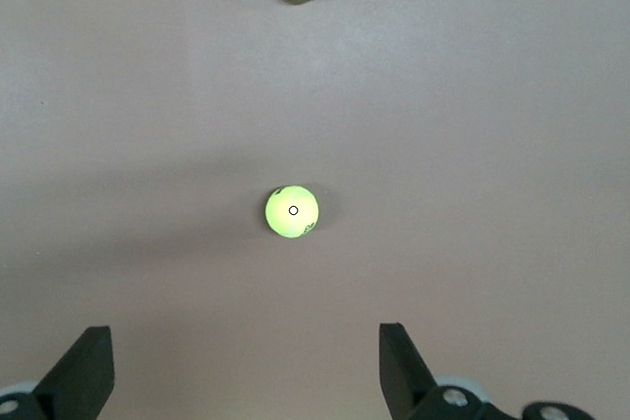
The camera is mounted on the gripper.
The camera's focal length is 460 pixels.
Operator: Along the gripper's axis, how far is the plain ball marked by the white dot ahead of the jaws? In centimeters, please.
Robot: 41.5 cm.
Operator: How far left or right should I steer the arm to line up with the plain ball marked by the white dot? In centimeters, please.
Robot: I'd say 3.6 cm to the right.
